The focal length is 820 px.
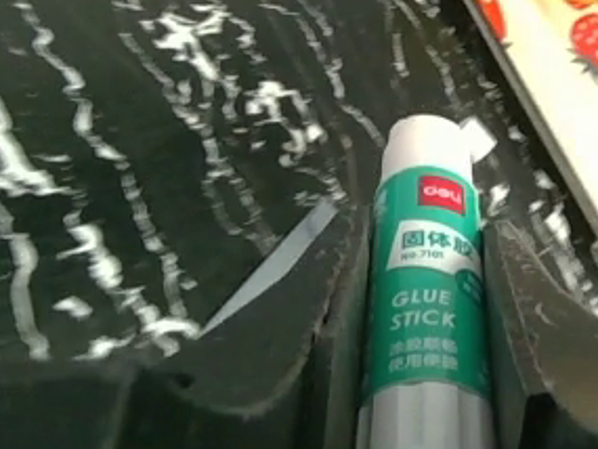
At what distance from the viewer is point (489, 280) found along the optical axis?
0.378 feet

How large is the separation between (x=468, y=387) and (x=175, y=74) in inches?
12.52

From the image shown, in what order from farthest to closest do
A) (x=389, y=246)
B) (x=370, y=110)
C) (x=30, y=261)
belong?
(x=370, y=110)
(x=30, y=261)
(x=389, y=246)

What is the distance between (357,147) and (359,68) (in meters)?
0.049

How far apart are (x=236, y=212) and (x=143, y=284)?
5.5 centimetres

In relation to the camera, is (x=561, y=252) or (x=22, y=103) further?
(x=561, y=252)

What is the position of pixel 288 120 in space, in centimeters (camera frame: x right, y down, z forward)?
(-0.5, -5.3, 42.3)

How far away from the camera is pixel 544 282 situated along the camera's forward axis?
0.107 meters

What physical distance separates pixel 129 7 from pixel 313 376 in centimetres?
34.7

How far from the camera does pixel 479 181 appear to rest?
1.552 ft

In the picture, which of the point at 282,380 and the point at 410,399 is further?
the point at 410,399

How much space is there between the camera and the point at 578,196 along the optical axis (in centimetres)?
49.6

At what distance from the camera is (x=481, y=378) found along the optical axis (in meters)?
0.109

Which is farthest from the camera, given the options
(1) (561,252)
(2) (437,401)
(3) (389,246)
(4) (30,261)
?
(1) (561,252)

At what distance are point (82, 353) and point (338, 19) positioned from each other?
224 millimetres

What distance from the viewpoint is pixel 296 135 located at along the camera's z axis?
422mm

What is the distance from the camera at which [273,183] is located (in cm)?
40.8

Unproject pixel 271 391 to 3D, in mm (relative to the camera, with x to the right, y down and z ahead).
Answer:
(-2, 14, 74)

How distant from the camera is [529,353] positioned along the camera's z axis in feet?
0.276

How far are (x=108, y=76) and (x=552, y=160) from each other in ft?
0.918

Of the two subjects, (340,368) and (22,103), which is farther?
(22,103)

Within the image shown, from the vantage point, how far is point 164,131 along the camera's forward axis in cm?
38.9

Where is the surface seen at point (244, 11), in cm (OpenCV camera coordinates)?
(-2.8, -11.1, 42.9)
